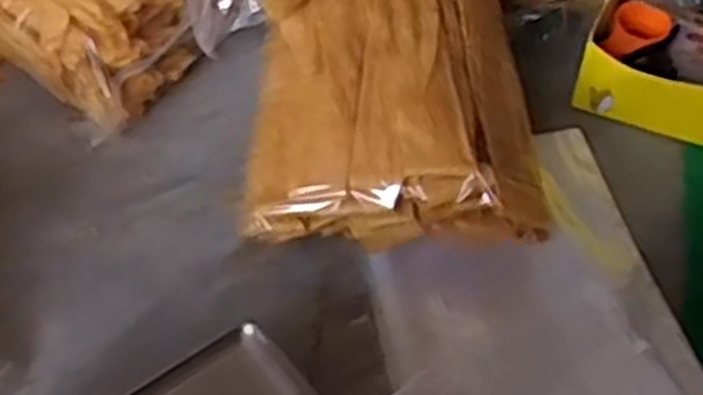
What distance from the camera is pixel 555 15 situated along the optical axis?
4.203 feet

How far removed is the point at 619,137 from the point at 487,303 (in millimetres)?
319

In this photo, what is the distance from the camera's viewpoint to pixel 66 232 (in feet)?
3.569

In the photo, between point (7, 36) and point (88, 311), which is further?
point (7, 36)

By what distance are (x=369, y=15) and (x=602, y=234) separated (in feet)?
1.248

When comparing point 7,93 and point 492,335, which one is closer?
point 492,335

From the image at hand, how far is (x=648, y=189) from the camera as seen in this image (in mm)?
1108

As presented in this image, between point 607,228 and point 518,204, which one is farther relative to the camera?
point 607,228

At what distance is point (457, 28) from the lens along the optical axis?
42.01 inches

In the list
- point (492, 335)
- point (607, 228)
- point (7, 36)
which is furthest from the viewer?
point (7, 36)

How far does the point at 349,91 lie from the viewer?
101.4 centimetres

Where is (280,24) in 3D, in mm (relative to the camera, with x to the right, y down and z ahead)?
(-84, -204, 1077)

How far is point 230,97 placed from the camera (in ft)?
3.831

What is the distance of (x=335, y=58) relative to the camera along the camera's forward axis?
1039mm

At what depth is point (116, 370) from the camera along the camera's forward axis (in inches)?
37.54

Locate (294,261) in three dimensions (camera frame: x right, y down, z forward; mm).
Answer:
(-60, 68, 962)

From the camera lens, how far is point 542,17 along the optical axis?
1272 millimetres

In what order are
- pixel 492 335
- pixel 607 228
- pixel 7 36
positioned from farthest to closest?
pixel 7 36
pixel 607 228
pixel 492 335

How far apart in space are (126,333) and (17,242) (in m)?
0.216

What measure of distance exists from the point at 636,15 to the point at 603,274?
1.353 feet

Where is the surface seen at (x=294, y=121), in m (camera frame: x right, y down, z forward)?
(-0.062, -0.084, 1.005)

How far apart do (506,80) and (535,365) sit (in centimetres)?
33.6

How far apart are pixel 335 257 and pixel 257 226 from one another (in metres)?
0.093
